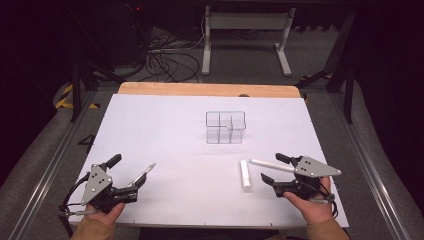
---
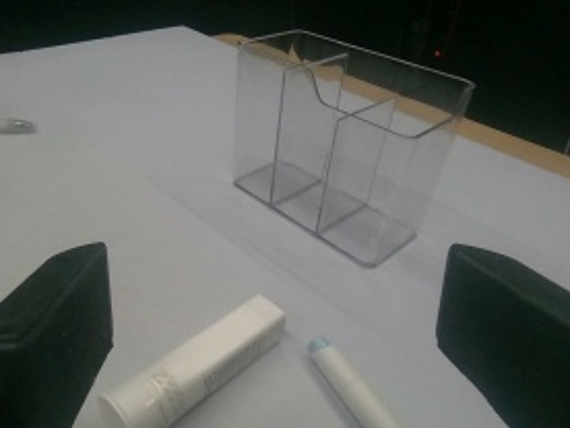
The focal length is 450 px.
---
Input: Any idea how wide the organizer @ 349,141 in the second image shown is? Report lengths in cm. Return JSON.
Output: {"answer_cm": 13.1}
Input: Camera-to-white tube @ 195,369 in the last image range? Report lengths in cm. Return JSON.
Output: {"answer_cm": 18.3}
